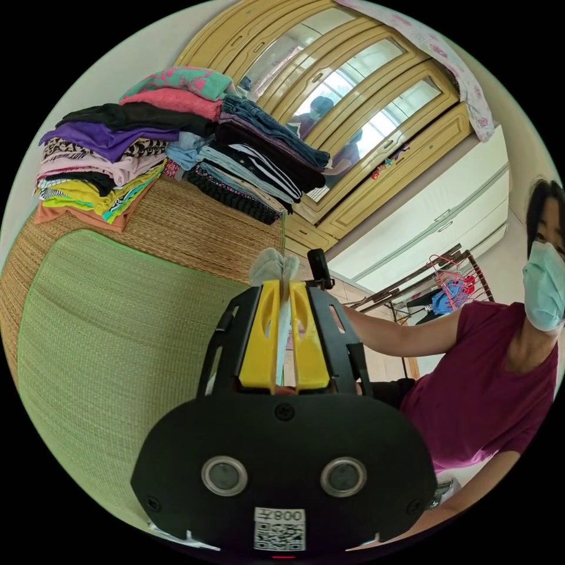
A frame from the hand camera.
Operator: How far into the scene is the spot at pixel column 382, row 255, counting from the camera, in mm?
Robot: 2378 mm
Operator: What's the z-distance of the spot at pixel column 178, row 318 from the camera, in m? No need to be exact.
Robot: 0.51 m
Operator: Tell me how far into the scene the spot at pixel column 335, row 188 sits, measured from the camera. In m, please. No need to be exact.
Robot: 1.48 m
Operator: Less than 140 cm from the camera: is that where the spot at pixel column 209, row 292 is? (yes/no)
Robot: Yes
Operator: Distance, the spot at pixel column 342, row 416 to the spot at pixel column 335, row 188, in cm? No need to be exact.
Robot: 186 cm
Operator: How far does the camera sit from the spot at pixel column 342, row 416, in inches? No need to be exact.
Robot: 2 in
